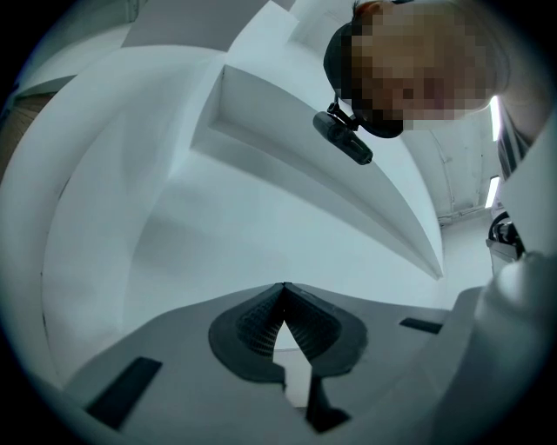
Estimate depth: the point at [345, 290]. No need to be exact.

Approximately 40cm.

Which is the more distant of the point at [293, 202] and the point at [204, 251]?

The point at [293, 202].

Tell me the distance from the viewpoint to the point at [160, 177]. No need to be exact.

Approximately 20cm.

More than 40cm between the camera and the point at [210, 248]? Answer yes or no.

No.

